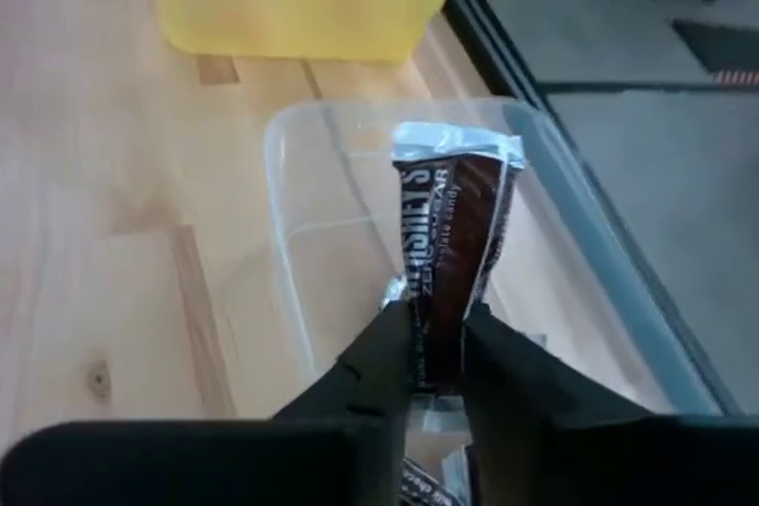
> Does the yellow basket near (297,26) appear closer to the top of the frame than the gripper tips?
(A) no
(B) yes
(B) yes
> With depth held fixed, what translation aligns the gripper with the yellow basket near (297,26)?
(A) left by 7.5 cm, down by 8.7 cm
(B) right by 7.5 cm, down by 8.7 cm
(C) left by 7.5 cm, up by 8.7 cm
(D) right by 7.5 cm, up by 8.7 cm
(C) left by 7.5 cm, up by 8.7 cm
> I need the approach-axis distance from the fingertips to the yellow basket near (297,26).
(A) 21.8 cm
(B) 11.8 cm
(A) 21.8 cm
